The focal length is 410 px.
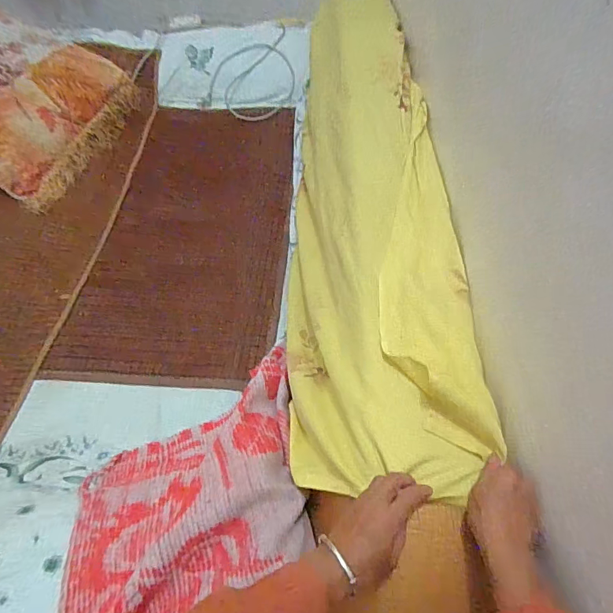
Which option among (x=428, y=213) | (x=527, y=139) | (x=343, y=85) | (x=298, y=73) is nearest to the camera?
(x=527, y=139)

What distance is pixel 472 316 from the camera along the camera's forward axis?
0.607 m

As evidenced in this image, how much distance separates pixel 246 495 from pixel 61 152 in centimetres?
119.0

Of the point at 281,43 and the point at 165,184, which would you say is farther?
the point at 281,43

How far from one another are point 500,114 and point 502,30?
0.413ft

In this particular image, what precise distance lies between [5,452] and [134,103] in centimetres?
118.1

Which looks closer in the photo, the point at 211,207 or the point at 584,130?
the point at 584,130

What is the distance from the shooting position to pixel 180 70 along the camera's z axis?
4.806 feet

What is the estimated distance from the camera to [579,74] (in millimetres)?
478

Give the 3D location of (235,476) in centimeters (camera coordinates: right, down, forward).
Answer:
(-10.7, 25.4, 60.8)

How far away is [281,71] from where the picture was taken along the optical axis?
4.683 feet

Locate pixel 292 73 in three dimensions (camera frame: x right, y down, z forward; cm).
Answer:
(-4.7, -81.2, 141.9)

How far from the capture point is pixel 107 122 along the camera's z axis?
4.431ft

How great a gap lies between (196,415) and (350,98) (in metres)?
0.790

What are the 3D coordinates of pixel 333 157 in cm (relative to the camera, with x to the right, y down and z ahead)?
(6.1, -33.7, 92.0)

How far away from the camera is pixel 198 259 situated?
1082 millimetres

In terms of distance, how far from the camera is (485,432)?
49.5 centimetres

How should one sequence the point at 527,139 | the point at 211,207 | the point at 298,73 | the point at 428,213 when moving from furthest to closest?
the point at 298,73 → the point at 211,207 → the point at 428,213 → the point at 527,139

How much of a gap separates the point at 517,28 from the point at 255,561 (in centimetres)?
81.9

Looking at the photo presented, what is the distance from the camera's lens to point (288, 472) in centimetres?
63.5

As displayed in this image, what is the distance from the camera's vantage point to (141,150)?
130.9 cm

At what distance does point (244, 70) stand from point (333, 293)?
1.132 m

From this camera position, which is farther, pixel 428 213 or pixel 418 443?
pixel 428 213
